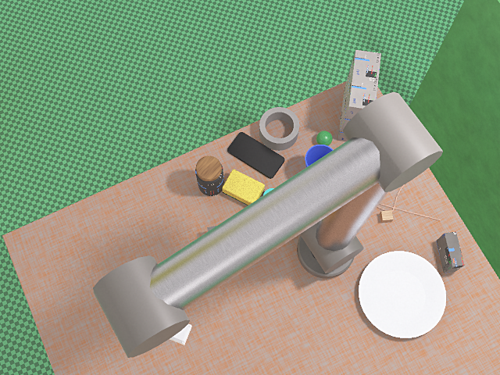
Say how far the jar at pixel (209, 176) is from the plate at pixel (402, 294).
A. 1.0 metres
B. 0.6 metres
B. 0.6 metres
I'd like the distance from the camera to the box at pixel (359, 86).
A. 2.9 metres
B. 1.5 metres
B. 1.5 metres
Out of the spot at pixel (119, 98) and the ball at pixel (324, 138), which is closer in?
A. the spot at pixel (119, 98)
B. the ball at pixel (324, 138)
B. the ball at pixel (324, 138)
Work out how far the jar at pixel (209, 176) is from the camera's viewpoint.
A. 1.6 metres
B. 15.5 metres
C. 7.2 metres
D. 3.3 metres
A. 1.6 metres
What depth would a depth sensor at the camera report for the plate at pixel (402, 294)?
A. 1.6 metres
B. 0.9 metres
A. 1.6 metres
